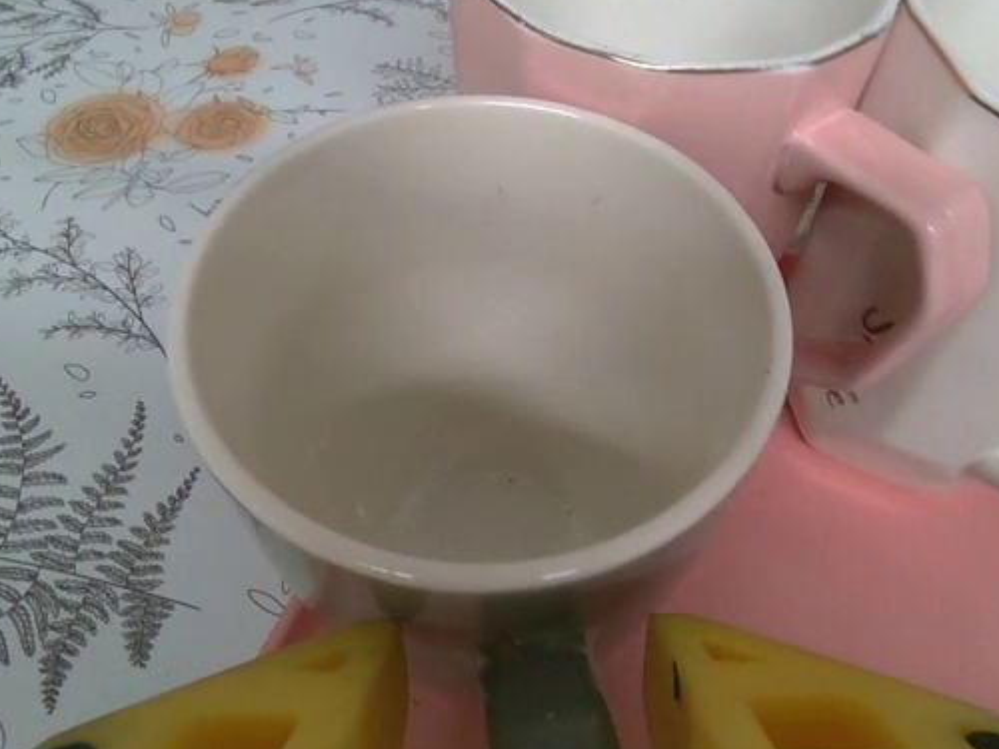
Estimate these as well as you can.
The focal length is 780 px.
Operator: The distance from the gripper fingertips to the flat pink tray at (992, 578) is what?
Robot: 14.9 cm.
Operator: How far must the arm move sideways so the gripper is aligned with the upright grey ceramic mug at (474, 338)?
Robot: Left by 0.9 cm.
Operator: Along the approach direction, how far is the upright grey ceramic mug past the fingertips?
Robot: 6.6 cm.
